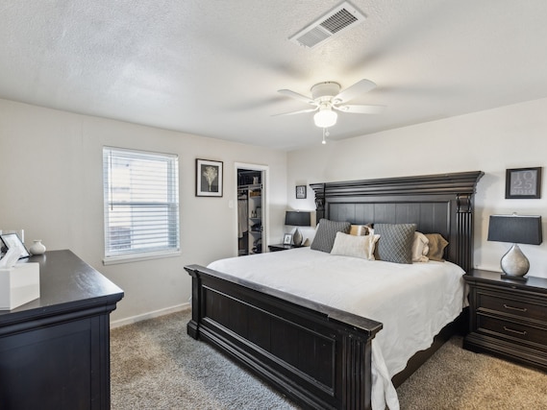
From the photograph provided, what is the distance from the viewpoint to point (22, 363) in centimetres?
100

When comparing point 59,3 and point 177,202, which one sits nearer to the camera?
point 59,3

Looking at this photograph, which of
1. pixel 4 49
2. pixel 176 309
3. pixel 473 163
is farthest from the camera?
pixel 176 309

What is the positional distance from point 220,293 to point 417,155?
9.43ft

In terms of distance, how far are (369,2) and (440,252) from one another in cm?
273

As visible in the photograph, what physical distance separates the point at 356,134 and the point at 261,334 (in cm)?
303

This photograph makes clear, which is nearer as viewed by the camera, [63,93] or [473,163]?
[63,93]

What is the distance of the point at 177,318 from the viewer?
355 cm

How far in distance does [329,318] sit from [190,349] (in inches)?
65.9

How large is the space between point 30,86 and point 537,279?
4.76m

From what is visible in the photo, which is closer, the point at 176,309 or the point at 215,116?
the point at 215,116

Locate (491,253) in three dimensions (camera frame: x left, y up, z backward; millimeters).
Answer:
(-2281, -503, -3083)

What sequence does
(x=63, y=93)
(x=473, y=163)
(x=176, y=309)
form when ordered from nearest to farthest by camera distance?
1. (x=63, y=93)
2. (x=473, y=163)
3. (x=176, y=309)

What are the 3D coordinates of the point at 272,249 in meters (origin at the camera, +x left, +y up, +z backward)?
(0.02, -0.73, -4.80)

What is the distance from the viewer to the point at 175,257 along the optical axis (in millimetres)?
3826

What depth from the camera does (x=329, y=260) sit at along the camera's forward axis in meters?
3.15

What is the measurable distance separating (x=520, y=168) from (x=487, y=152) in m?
0.34

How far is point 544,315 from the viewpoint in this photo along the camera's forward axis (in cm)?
247

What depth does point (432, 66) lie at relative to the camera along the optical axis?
6.94ft

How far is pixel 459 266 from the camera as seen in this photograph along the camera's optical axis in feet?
10.3

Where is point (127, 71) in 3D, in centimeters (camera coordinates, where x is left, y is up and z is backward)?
(109, 99, -214)

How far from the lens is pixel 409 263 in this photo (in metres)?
2.97

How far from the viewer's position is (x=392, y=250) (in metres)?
3.09
